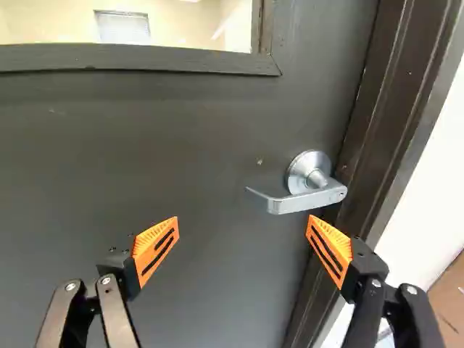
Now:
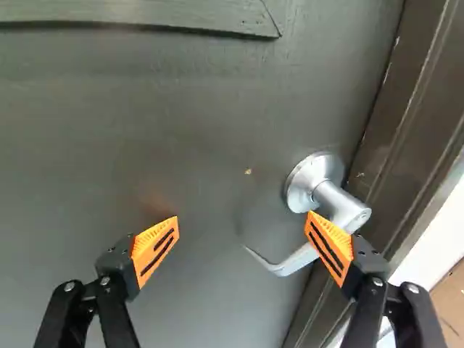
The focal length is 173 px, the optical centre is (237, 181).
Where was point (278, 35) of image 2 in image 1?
[280, 74]
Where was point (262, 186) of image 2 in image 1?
[269, 174]
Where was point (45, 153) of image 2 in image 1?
[139, 143]
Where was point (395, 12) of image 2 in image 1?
[362, 52]
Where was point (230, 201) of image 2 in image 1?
[246, 183]
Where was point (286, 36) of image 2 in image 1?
[284, 74]
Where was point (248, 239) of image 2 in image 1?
[258, 216]
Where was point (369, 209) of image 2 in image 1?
[345, 188]
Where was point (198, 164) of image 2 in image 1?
[226, 155]
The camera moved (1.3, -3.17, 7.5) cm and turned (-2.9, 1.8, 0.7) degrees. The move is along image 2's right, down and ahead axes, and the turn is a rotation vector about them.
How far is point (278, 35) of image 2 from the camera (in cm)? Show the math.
In image 1: (280, 74)
Lens distortion: small
With the camera's turn undone = (280, 74) rotated by (2.9, -1.8, -0.7) degrees = (274, 62)
Shift in y = 62 − 35 = 27 px
Pixels from centre = 62 − 181 = -119 px
Depth = (focal length × move down − pixels from centre × move ahead) ÷ shift = (173 × (-3.17) − (-119) × 7.5) ÷ 27 = (-548.41 − (-892.5)) ÷ 27 = 344.09 ÷ 27 = 12.7 cm
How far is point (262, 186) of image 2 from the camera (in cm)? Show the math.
In image 1: (269, 174)
Lens distortion: small
With the camera's turn undone = (269, 174) rotated by (2.9, -1.8, -0.7) degrees = (263, 165)
Shift in y = 165 − 186 = -21 px
Pixels from centre = 165 − 181 = -16 px
Depth = (focal length × move down − pixels from centre × move ahead) ÷ shift = (173 × (-3.17) − (-16) × 7.5) ÷ (-21) = (-548.41 − (-120)) ÷ (-21) = -428.41 ÷ (-21) = 20.4 cm
